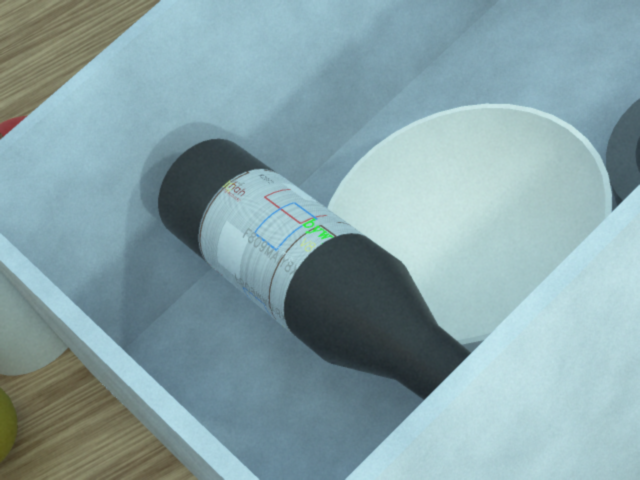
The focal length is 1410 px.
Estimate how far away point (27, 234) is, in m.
0.742
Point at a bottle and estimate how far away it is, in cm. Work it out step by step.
Position in the image: (305, 266)
Edges: (272, 317), (349, 224)
Size in the image = √((349 − 272)² + (317 − 224)²) = 121 px
Real size ≈ 5.9 cm
Depth = focal length × real size / size in the image = 1410 × 5.9 / 121 = 68.8 cm
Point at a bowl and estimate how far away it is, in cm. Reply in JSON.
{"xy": [478, 207], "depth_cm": 79.0}
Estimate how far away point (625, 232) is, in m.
0.553
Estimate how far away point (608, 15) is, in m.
0.855
